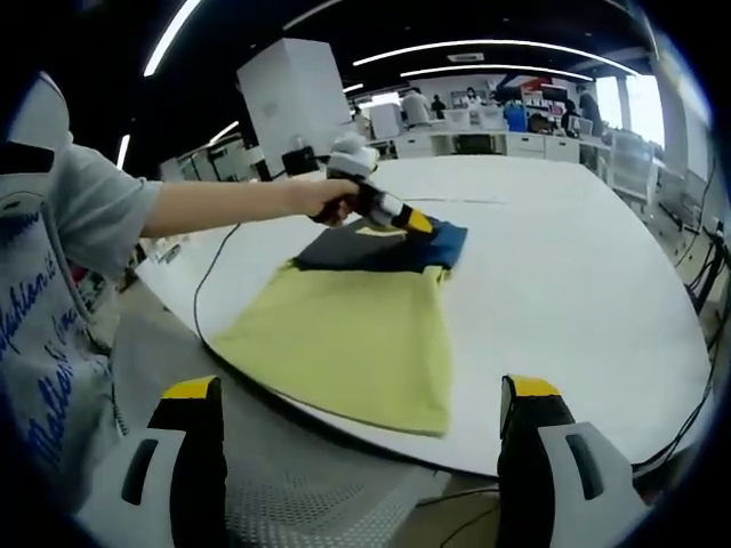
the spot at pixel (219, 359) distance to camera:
341 mm.
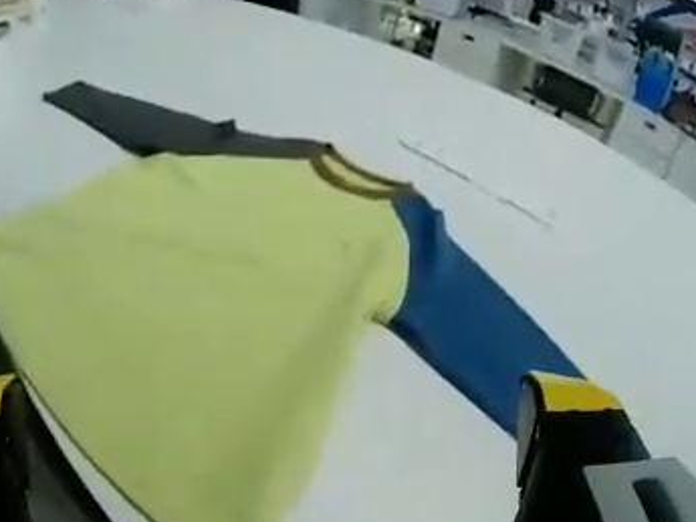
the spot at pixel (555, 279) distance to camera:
459 mm.
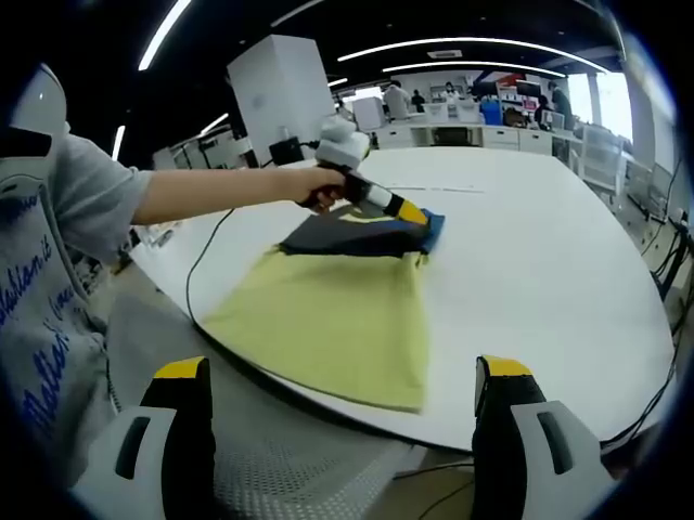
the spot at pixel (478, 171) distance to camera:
623 mm.
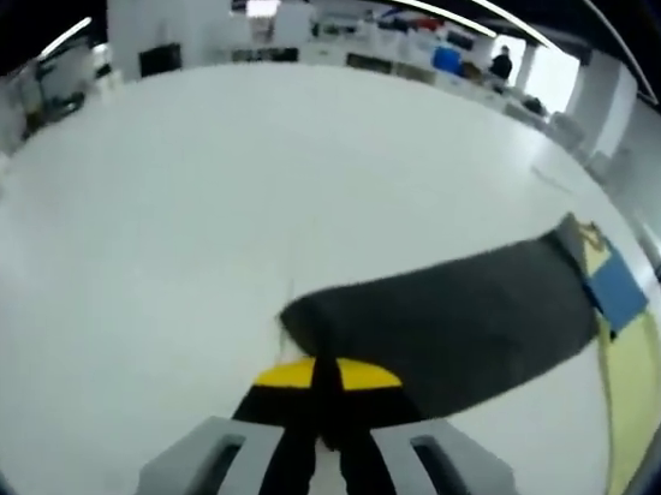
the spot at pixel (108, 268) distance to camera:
134 mm.
